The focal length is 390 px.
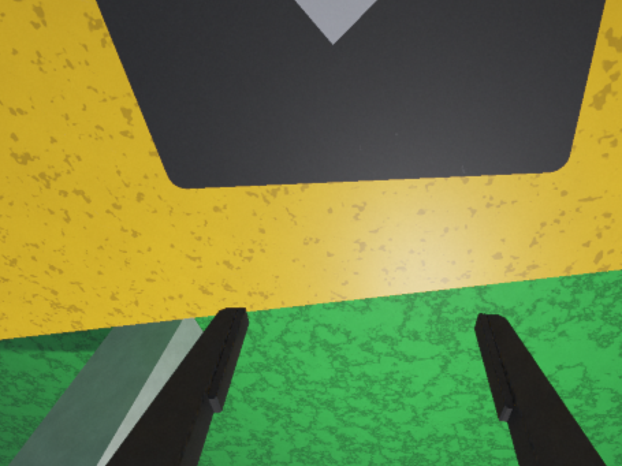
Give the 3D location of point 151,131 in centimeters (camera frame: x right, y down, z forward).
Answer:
(-11.4, -7.4, 29.7)

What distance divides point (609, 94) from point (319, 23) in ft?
0.599

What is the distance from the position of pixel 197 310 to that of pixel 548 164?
34.1 centimetres

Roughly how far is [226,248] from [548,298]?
1243 mm

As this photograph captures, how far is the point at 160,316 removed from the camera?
1.391ft

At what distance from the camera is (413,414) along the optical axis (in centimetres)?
173.8

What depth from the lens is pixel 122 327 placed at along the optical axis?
1.603 m

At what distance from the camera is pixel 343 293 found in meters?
0.359

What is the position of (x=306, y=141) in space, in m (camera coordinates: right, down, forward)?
(-0.002, -0.065, 0.278)

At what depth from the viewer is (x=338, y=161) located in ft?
0.926

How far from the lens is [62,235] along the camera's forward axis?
0.378m

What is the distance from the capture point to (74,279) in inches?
16.21

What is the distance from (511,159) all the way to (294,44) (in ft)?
0.533

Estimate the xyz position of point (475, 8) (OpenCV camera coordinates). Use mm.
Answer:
(93, -127, 211)

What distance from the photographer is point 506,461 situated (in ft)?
6.054

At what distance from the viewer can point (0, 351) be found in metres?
1.962
